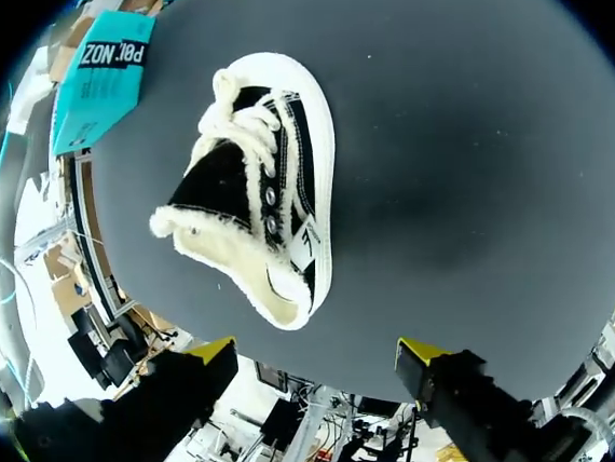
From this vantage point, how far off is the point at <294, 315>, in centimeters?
20.6
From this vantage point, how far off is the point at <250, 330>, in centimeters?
30.4
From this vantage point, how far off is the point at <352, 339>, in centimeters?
24.3
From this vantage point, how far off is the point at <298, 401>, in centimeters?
104.2
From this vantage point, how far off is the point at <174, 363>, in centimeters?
5.9
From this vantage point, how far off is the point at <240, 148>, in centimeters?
13.4
